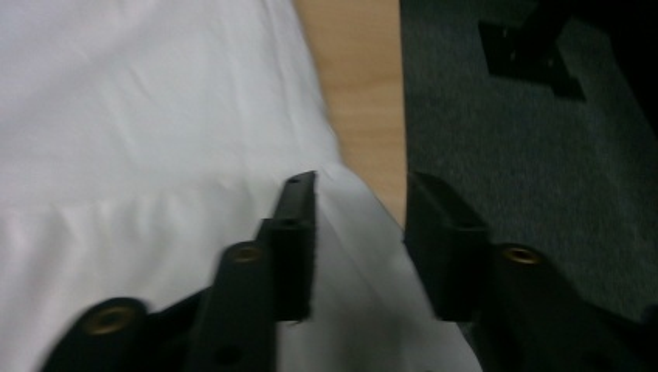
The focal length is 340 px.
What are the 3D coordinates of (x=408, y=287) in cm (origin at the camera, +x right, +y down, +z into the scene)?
(3.0, 3.7, 12.3)

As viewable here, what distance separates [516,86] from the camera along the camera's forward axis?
3.700 ft

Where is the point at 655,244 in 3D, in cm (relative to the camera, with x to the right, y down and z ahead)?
(85.9, 15.0, 87.8)

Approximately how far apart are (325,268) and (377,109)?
95 mm

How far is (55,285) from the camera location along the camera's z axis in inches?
4.99

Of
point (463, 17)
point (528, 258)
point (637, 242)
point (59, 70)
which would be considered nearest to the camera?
point (528, 258)

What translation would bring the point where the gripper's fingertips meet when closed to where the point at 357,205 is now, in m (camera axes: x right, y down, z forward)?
(0.004, 0.000, 0.037)

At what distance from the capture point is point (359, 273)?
0.13 meters

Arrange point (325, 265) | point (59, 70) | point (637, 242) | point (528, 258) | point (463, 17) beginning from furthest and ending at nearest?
point (463, 17) > point (637, 242) > point (59, 70) > point (325, 265) > point (528, 258)

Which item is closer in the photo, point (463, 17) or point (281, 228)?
point (281, 228)

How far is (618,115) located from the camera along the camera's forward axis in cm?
111.8

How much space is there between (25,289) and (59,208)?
0.03 metres

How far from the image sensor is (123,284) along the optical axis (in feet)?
0.42

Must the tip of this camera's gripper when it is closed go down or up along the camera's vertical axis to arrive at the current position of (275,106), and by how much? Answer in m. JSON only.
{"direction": "up", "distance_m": 0.050}

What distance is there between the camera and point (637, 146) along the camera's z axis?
1.05 meters

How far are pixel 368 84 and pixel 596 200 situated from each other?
103.4cm

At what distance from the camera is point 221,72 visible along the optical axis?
187 mm

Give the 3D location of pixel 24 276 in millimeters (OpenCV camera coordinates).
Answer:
(-116, 34, 128)

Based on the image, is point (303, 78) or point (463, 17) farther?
point (463, 17)

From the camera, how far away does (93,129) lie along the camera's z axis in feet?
0.53

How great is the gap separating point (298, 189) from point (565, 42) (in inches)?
64.11

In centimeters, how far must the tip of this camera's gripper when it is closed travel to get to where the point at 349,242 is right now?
3.1

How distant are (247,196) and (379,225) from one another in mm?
59

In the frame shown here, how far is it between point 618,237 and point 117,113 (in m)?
1.13

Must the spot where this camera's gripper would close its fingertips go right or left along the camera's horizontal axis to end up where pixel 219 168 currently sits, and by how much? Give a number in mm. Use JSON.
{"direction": "left", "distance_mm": 59}

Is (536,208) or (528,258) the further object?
(536,208)

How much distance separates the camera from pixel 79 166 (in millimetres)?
151
